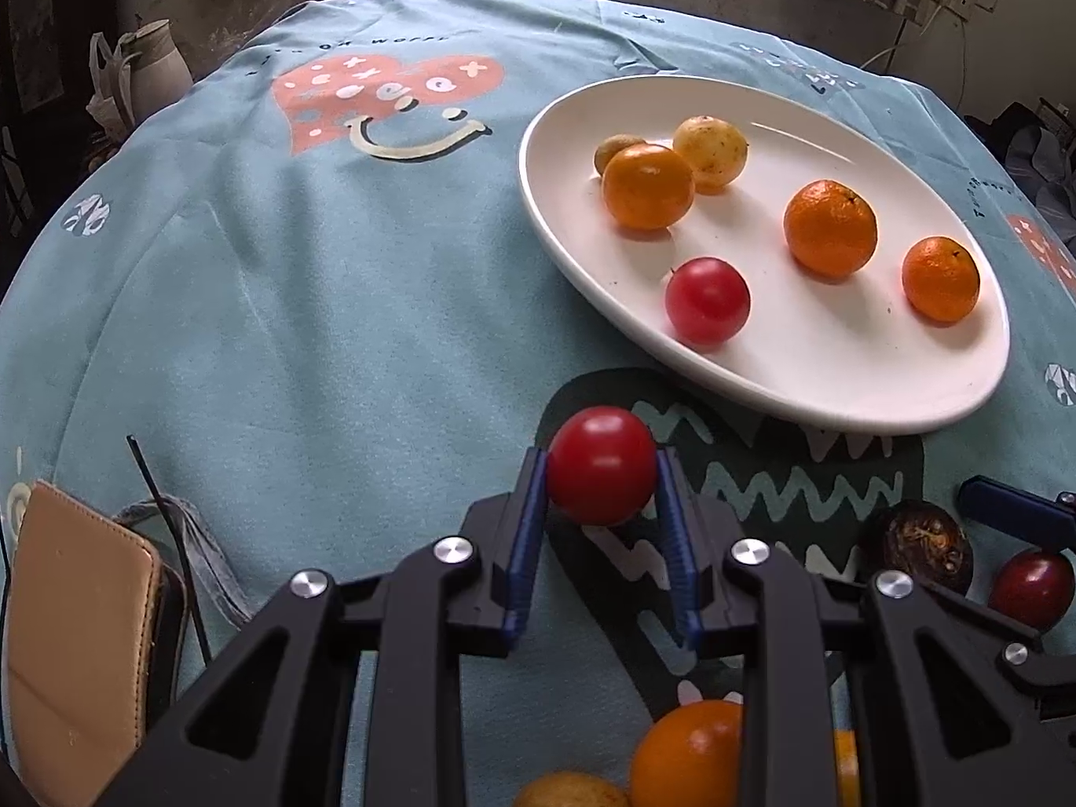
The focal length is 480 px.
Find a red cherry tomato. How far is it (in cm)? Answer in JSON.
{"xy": [602, 463], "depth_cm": 11.0}
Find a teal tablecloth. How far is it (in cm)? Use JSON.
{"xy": [286, 310], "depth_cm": 15.0}
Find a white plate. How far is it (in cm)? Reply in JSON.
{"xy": [873, 388], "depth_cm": 17.1}
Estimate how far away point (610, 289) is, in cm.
18.1
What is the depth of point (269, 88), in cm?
22.7
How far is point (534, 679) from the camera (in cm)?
10.0
